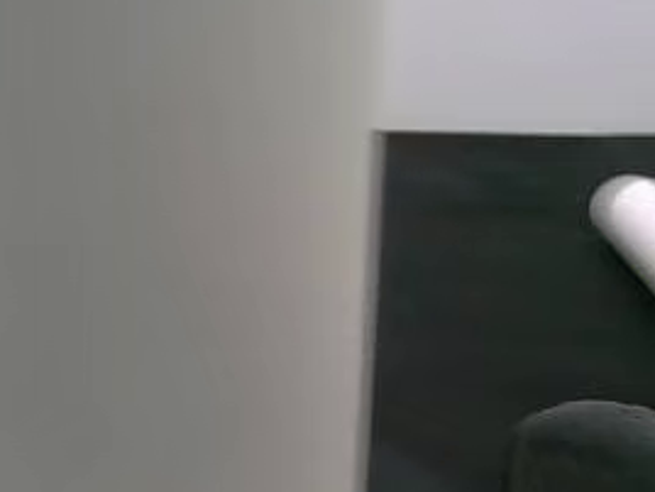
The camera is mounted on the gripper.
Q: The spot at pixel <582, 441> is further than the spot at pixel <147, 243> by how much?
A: ~0.045 m
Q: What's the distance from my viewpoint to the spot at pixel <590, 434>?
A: ~0.090 m
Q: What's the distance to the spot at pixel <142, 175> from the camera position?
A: ~0.044 m
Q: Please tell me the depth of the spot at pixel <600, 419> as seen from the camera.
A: ~0.092 m
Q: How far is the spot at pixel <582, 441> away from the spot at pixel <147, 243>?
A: ~0.057 m
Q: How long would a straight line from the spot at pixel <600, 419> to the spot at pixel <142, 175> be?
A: ~0.061 m
